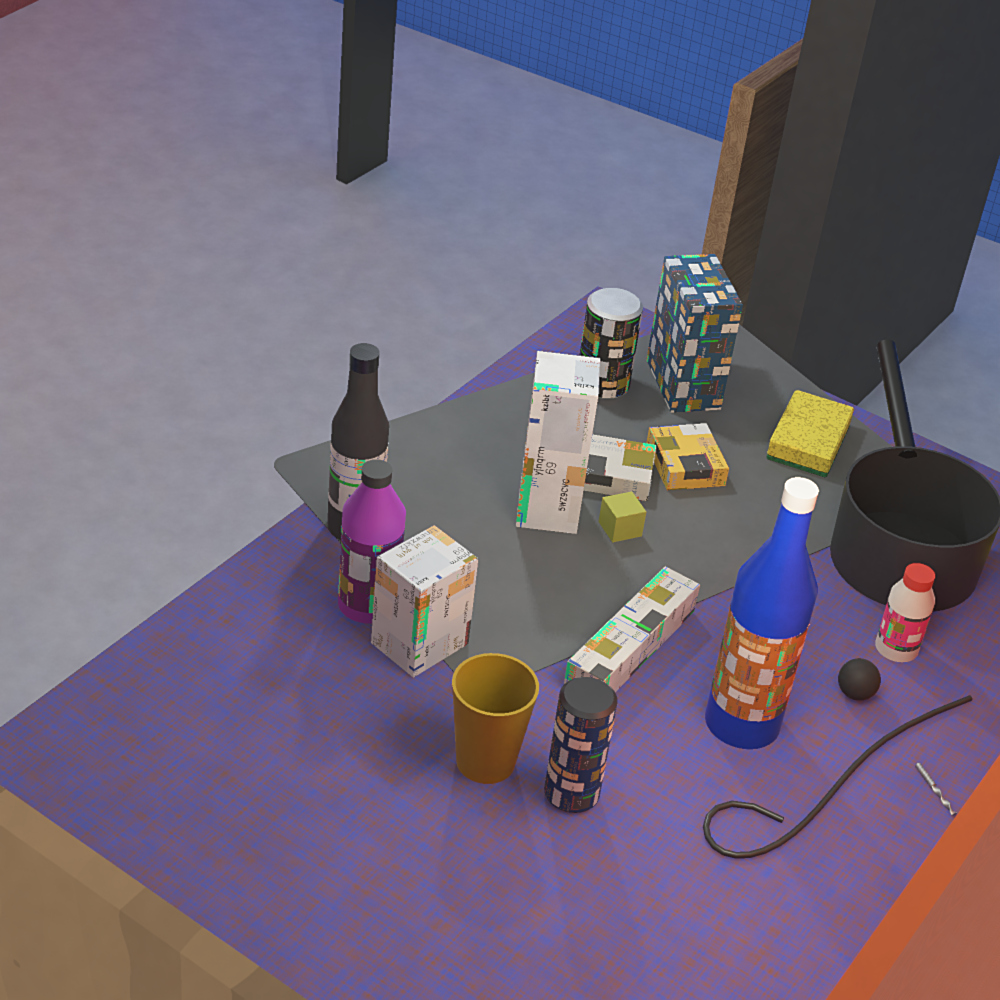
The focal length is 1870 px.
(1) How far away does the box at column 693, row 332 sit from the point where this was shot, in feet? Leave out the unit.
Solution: 7.1
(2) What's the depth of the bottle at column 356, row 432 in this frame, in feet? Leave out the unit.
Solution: 6.3
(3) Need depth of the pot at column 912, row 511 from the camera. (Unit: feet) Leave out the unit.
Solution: 7.0
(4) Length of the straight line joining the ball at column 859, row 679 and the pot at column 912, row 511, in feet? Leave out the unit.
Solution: 1.1
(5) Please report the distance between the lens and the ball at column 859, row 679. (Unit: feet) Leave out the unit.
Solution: 6.1
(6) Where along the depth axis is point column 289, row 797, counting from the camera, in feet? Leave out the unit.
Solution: 5.7
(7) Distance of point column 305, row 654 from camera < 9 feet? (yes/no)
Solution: yes
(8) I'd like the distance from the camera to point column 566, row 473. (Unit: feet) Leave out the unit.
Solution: 6.6
